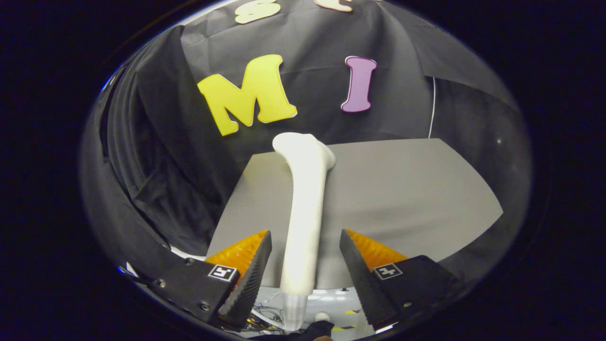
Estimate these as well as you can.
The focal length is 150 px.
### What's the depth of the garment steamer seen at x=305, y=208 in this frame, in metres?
About 0.160m from the camera.

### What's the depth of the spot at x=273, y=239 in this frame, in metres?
About 0.181m from the camera.

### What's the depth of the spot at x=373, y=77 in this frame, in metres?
About 0.455m from the camera.

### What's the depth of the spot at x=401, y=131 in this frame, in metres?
About 0.599m from the camera.

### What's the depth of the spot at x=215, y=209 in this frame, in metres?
About 0.220m from the camera.

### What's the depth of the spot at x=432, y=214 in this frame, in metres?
About 0.165m from the camera.

